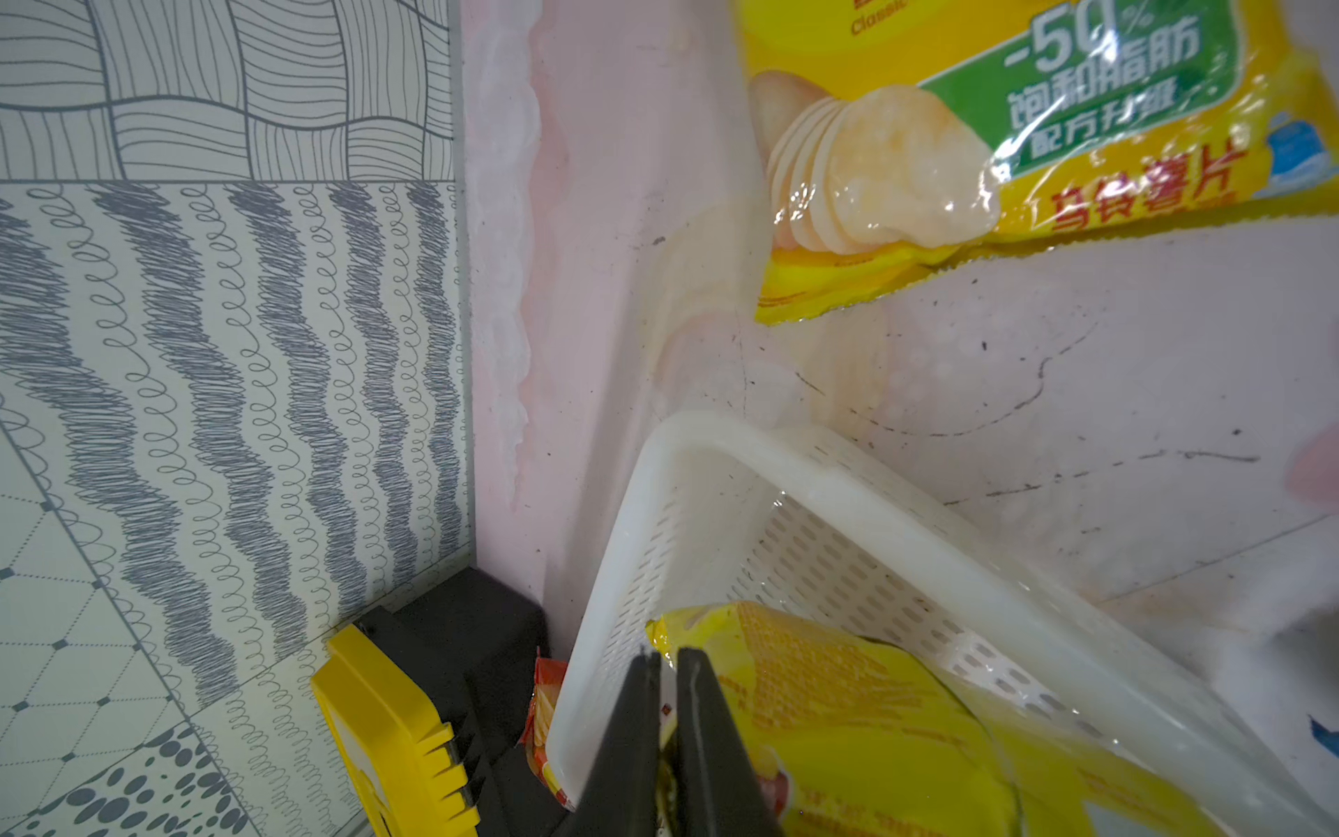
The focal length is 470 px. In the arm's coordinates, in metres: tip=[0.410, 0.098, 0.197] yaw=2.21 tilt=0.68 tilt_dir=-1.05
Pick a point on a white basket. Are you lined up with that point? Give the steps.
White basket: at (774, 518)
Where the gripper would land if lowered vertically: (813, 507)
Error right in the image ≈ -0.055 m
Error up in the image ≈ -0.080 m
Image right, in the arm's axes = (cos(yaw), sin(yaw)) = (cos(2.21), sin(2.21)) = (-0.597, 0.803)
Image up, in the arm's axes = (-sin(yaw), cos(yaw)) = (-0.803, -0.597)
Move = error right × image right + error up × image up = -0.055 × (-0.597, 0.803) + (-0.080) × (-0.803, -0.597) = (0.097, 0.004) m
Goal = tip + move = (0.410, 0.098) + (0.097, 0.004) = (0.507, 0.102) m
Length of the move = √(0.097² + 0.004²) = 0.097 m
Lined up (within 0.02 m)? 0.097 ≥ 0.02, so no
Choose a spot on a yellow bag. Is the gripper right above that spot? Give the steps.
Yellow bag: at (964, 129)
Where the gripper would land if lowered vertically: (813, 507)
Error right in the image ≈ 0.014 m
Error up in the image ≈ 0.101 m
Image right, in the arm's axes = (cos(yaw), sin(yaw)) = (cos(2.21), sin(2.21)) = (-0.597, 0.803)
Image up, in the arm's axes = (-sin(yaw), cos(yaw)) = (-0.803, -0.597)
Move = error right × image right + error up × image up = 0.014 × (-0.597, 0.803) + 0.101 × (-0.803, -0.597) = (-0.089, -0.049) m
Goal = tip + move = (0.410, 0.098) + (-0.089, -0.049) = (0.321, 0.049) m
Length of the move = √((-0.089)² + (-0.049)²) = 0.102 m
Lined up (within 0.02 m)? 0.102 ≥ 0.02, so no
